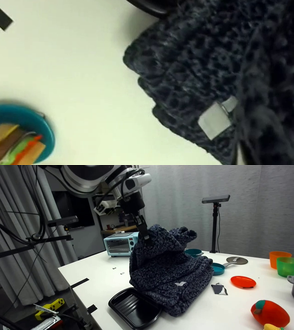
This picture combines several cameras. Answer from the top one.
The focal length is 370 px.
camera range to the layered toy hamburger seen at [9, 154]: 50 centimeters
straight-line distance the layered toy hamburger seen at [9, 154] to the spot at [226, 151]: 28 centimeters
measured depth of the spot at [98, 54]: 46 centimeters
